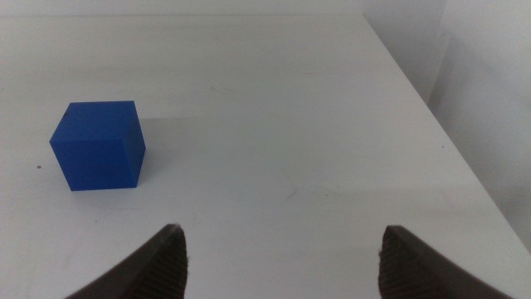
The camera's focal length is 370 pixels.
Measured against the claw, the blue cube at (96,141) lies left.
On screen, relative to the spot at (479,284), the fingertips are higher.
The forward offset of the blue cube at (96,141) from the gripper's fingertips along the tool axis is 15.6cm.
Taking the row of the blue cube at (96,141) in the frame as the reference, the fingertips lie below it.
